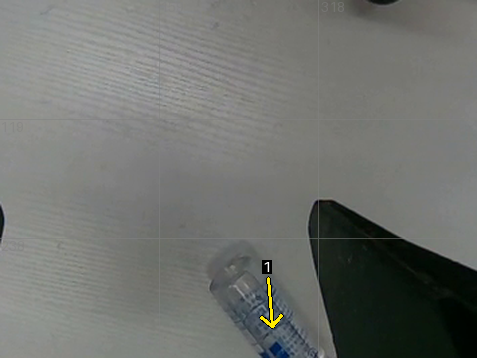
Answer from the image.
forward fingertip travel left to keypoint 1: 0.030 meters
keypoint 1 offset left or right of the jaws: 0.061 meters right
